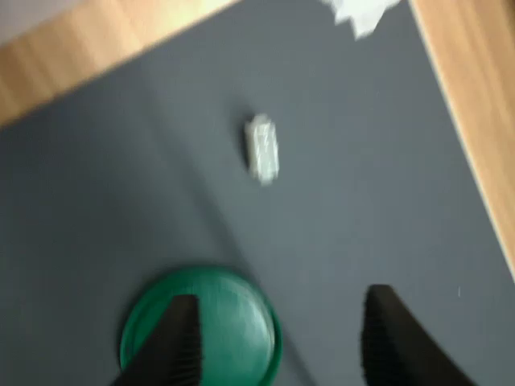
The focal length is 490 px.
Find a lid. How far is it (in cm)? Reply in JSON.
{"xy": [232, 322], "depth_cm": 26.9}
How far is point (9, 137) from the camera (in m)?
0.23
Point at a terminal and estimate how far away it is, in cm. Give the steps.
Position in the image: (263, 149)
Endpoints: (259, 114), (265, 184)
Apparent size = sqrt((265 - 259)**2 + (184 - 114)**2) = 70 px
True size ~ 3.7 cm
Depth = focal length * true size / apparent size = 490 * 3.7 / 70 = 25.9 cm
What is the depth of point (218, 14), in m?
0.24
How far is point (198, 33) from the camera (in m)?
0.24
